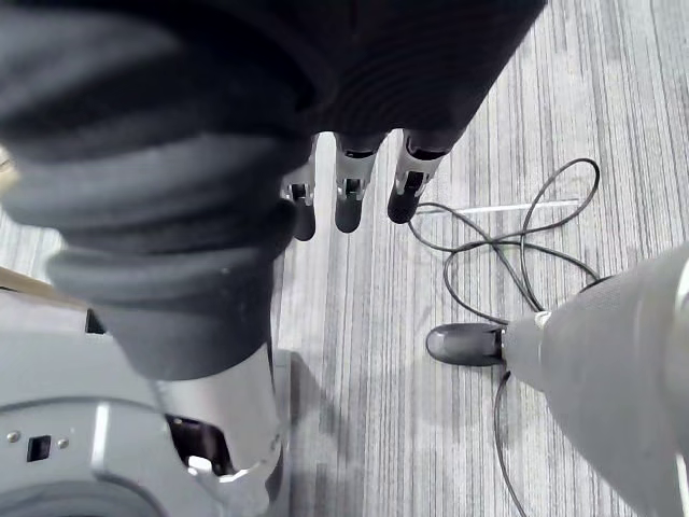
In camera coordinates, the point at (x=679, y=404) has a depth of 5.2 inches.
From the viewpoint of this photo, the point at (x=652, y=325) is 5.9 inches away.
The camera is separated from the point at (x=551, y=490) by 19.1 inches.
